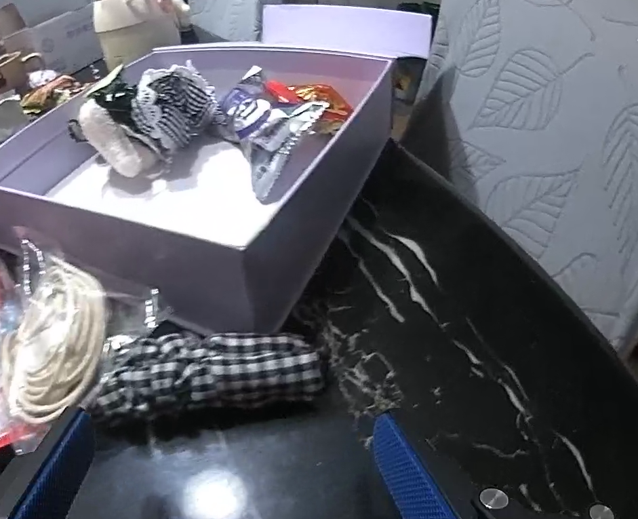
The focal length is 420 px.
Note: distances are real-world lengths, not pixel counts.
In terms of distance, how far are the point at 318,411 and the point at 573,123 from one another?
40.9 centimetres

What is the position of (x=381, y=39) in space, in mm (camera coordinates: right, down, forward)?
(88, -270, 464)

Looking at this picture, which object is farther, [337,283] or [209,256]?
[337,283]

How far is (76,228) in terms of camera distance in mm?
165

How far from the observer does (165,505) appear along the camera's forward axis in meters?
0.12

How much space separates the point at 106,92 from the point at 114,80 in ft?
0.12

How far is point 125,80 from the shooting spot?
314 millimetres

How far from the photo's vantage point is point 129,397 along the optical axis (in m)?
0.13

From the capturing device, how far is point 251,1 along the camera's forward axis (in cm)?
51.3

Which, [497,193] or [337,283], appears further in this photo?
[497,193]

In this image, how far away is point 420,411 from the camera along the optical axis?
154 millimetres

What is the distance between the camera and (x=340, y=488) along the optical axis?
132 millimetres

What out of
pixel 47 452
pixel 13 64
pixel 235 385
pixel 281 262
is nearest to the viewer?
pixel 47 452

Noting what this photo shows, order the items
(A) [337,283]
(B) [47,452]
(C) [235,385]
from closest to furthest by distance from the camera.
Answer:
(B) [47,452]
(C) [235,385]
(A) [337,283]

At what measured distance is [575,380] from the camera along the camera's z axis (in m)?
0.16

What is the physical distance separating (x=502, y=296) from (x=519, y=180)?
291mm

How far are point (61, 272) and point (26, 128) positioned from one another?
0.16 meters

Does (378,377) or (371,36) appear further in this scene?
(371,36)

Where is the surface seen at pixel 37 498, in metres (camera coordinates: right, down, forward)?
(-0.058, 0.051, 0.063)

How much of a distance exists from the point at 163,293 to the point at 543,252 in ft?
1.30

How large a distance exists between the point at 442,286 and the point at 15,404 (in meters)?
0.20

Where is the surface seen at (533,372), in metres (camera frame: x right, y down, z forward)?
(0.099, 0.047, 0.166)

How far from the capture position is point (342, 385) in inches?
6.40
